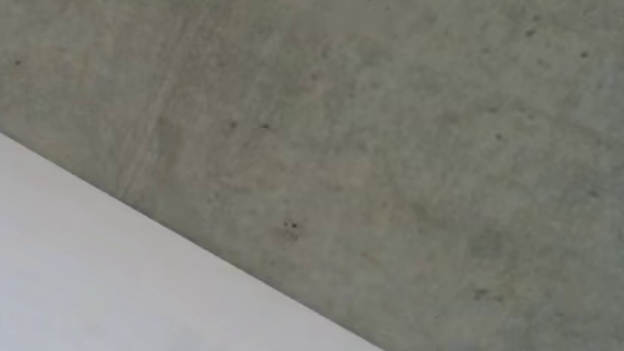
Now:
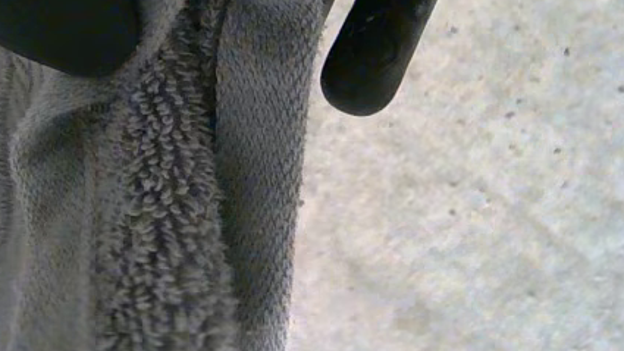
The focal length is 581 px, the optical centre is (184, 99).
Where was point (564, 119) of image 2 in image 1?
[584, 24]
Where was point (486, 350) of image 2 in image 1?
[563, 257]
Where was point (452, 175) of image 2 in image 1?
[490, 102]
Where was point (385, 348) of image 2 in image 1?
[467, 279]
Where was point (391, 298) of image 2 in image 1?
[461, 231]
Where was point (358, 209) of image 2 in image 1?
[410, 155]
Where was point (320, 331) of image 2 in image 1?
[402, 276]
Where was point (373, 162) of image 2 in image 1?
[413, 108]
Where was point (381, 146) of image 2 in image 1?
[416, 92]
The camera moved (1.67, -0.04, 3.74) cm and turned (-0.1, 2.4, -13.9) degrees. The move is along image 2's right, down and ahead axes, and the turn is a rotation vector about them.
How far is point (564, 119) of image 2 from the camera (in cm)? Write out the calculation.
Same point in image 1: (584, 24)
Lens distortion: small
Without the rotation = (584, 24) rotated by (0.1, -2.4, 13.9) degrees = (555, 118)
Disparity in x = 555 - 564 = -9 px, too small to triangulate
Depth ≈ 53.4 cm
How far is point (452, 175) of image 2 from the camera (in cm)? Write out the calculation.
Same point in image 1: (490, 102)
Lens distortion: small
Without the rotation = (490, 102) rotated by (0.1, -2.4, 13.9) degrees = (450, 170)
Disparity in y = 170 - 175 = -5 px, too small to triangulate
Depth ≈ 56.3 cm
